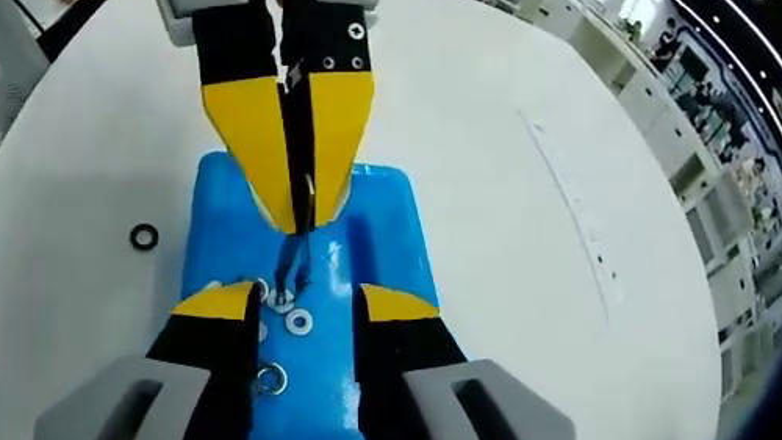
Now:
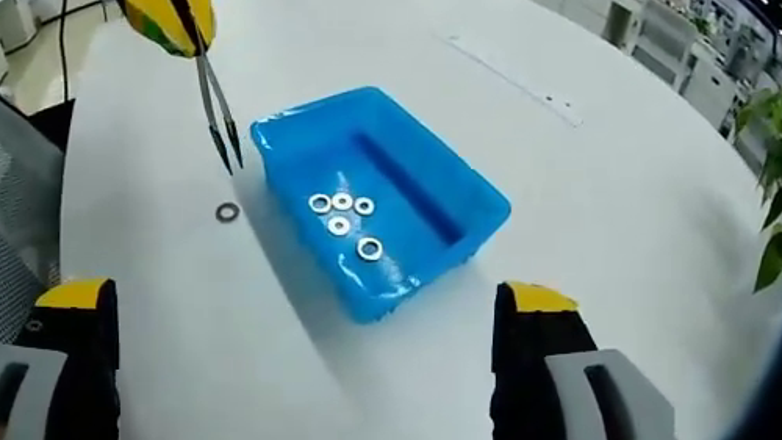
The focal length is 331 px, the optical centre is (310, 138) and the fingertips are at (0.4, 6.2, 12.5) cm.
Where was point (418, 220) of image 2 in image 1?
[348, 378]
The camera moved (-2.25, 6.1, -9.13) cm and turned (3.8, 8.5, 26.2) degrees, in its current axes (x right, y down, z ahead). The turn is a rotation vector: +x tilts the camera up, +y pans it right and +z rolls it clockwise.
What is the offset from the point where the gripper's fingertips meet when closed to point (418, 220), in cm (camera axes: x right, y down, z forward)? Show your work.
Match in image 1: (348, 378)
Lens distortion: too large to triangulate
Estimated depth ≈ 24.3 cm
Right of the camera ≈ 8.4 cm
Down from the camera ≈ 6.3 cm
Offset = (right, down, depth) - fingertips = (8.4, 6.3, 24.3) - (0.4, 6.2, 12.5) = (8.0, 0.1, 11.8) cm
If I closed now, would that point be between the fingertips? no
